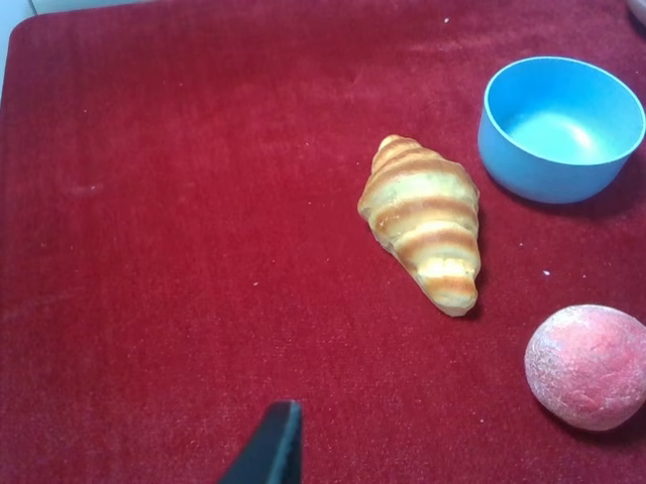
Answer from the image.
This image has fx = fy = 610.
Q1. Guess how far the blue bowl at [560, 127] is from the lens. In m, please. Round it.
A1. 0.49

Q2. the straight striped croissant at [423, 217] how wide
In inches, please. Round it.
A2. 3

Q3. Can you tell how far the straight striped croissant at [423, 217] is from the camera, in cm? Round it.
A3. 38

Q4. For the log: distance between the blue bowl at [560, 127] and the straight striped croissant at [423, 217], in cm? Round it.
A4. 18

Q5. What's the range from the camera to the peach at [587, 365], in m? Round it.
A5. 0.31

